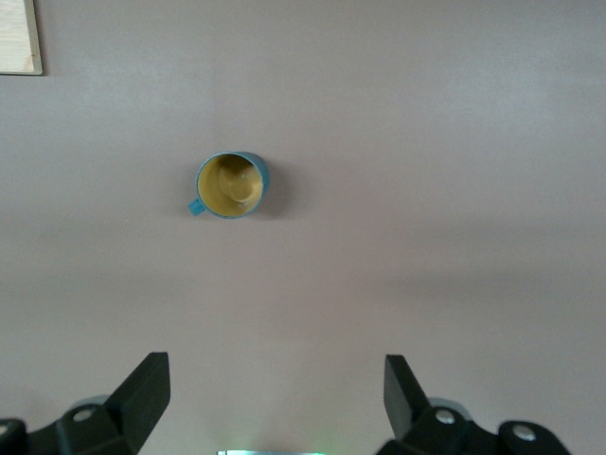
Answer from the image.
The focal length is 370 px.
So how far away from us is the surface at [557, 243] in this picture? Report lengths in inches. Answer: 21.1 in.
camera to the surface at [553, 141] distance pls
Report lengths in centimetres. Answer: 50.5 cm.
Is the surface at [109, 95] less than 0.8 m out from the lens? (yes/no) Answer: Yes.
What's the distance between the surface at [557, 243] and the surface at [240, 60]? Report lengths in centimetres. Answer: 52.5 cm.
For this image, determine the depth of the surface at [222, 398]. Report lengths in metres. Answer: 0.618 m.
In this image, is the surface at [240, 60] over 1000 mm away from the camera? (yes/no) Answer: No.
